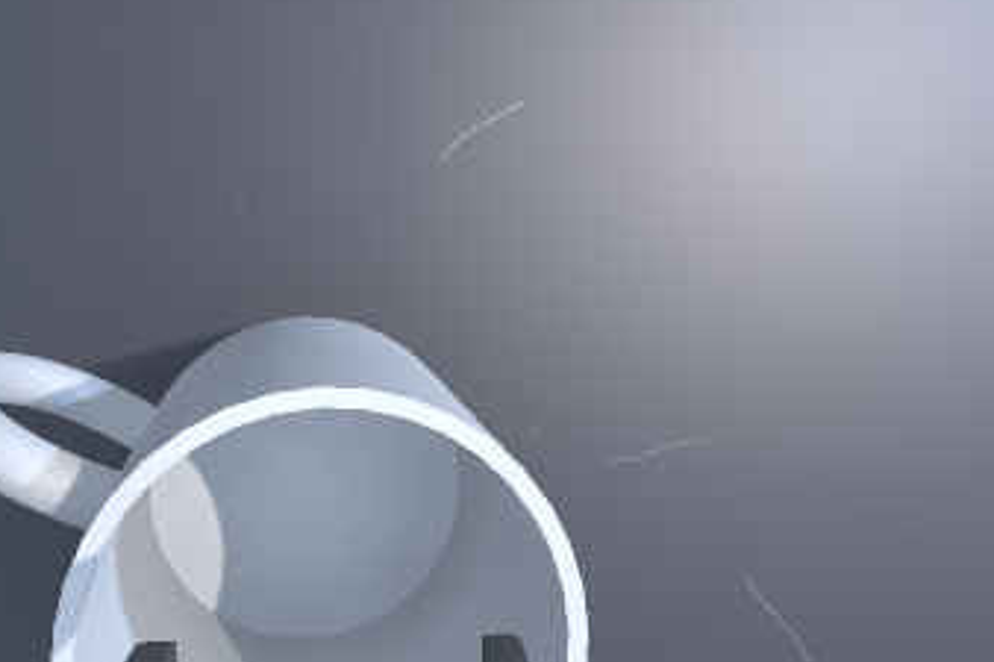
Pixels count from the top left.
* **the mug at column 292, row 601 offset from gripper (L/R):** Left 23mm.
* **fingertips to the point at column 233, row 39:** 185mm.
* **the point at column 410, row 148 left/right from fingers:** Right 5mm.
